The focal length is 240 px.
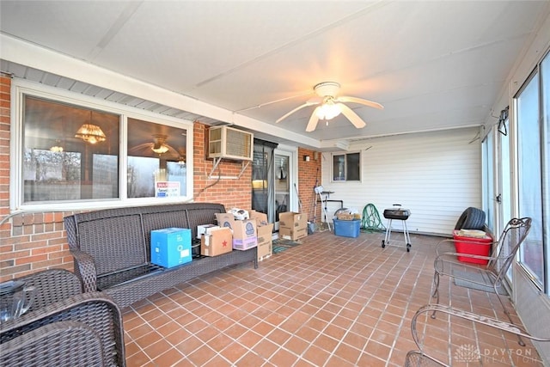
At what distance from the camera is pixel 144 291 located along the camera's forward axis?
7.29ft

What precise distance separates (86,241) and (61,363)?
1722 mm

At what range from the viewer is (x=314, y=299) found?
102 inches

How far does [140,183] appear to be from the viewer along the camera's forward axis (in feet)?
10.2

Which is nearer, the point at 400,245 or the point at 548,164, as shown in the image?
the point at 548,164

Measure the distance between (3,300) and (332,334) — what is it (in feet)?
7.30

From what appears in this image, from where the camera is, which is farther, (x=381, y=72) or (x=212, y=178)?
(x=212, y=178)

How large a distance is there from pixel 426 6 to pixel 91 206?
11.7 ft

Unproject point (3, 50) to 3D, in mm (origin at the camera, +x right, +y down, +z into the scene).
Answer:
(-2135, -1049, 1852)

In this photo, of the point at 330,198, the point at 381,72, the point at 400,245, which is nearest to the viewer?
the point at 381,72

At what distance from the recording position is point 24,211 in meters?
2.21

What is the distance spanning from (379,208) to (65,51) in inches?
266

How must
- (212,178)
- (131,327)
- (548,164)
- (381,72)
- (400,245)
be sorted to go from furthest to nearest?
(400,245)
(212,178)
(381,72)
(131,327)
(548,164)

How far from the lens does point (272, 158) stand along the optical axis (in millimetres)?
5535

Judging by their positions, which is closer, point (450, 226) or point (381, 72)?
point (381, 72)

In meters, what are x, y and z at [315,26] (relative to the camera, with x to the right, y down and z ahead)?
(0.31, -1.18, 1.77)

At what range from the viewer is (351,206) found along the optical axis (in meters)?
6.98

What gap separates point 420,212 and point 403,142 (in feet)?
6.06

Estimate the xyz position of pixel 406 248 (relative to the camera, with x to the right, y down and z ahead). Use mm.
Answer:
(2553, 1264, 4551)

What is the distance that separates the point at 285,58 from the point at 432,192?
532 centimetres

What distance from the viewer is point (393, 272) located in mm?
3400

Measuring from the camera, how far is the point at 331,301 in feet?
8.37

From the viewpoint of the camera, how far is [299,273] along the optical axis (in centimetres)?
332
